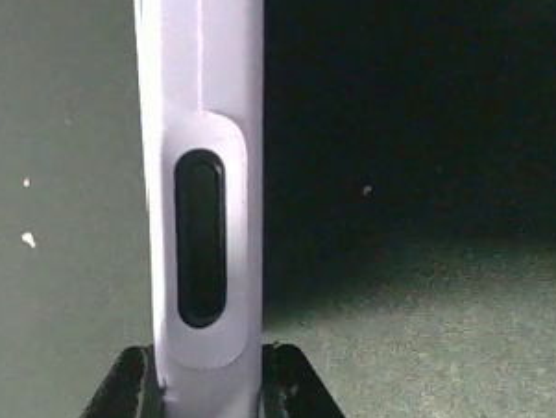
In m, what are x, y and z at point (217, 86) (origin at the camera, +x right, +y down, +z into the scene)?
(-0.006, -0.012, 0.069)

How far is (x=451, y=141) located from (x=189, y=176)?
5.4cm

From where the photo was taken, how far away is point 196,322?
0.076 m

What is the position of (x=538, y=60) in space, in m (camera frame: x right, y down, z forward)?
(0.035, -0.020, 0.101)

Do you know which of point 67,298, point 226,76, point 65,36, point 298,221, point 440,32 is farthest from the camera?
point 67,298

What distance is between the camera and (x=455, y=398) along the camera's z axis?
0.411 ft

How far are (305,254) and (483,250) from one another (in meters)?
0.035

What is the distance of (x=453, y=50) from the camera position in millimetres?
108

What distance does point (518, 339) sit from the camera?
11.5 centimetres

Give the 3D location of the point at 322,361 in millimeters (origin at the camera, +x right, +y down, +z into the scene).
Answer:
(8, 29, 143)

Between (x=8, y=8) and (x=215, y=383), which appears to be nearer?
(x=215, y=383)

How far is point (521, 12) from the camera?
0.330ft

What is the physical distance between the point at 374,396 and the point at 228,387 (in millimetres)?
64

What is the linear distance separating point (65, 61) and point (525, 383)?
124 mm

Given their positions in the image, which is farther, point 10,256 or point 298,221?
point 10,256

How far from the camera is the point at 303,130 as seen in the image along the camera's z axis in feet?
0.429

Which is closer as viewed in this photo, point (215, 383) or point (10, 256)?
point (215, 383)

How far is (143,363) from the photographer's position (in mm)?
84

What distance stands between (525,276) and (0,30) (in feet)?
0.496

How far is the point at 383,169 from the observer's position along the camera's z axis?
12.2cm

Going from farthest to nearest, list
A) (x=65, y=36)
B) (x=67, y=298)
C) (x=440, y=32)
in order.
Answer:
(x=67, y=298) > (x=65, y=36) > (x=440, y=32)

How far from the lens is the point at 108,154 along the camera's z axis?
0.565ft

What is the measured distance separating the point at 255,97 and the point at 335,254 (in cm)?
6.7
